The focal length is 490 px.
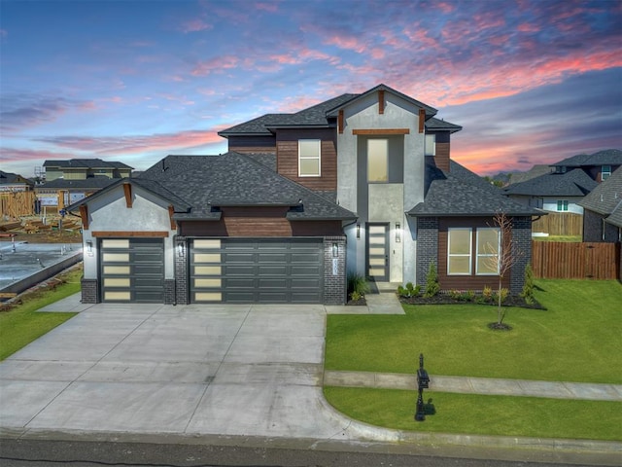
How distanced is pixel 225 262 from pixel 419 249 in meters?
7.54

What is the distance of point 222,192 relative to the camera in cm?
1948

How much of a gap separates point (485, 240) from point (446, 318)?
449cm

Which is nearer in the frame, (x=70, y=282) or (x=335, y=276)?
(x=335, y=276)

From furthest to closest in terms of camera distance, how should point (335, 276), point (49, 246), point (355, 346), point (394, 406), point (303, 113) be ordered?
point (49, 246)
point (303, 113)
point (335, 276)
point (355, 346)
point (394, 406)

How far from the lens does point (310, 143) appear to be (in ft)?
69.3

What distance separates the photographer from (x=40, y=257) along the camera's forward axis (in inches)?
1098

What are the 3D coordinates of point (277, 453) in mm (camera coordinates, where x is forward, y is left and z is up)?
(8398, 570, -3741)

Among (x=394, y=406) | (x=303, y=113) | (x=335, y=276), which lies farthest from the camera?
(x=303, y=113)

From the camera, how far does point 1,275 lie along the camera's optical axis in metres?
22.5

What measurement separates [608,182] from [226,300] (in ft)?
81.1

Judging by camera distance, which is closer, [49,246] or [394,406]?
[394,406]

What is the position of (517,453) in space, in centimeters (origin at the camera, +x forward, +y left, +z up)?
(845, -353, -376)

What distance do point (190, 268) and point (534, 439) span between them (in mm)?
13187

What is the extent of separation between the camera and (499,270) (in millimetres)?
17016

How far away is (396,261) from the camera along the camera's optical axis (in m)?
20.7

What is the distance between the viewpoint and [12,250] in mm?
30938

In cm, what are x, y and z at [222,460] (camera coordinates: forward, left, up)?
(818, 147, -376)

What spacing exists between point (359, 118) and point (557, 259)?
11.8m

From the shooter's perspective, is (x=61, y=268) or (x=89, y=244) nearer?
(x=89, y=244)

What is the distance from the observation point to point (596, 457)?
8.34 m

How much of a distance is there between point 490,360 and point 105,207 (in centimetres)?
1416

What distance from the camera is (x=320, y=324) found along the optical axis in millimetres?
15914
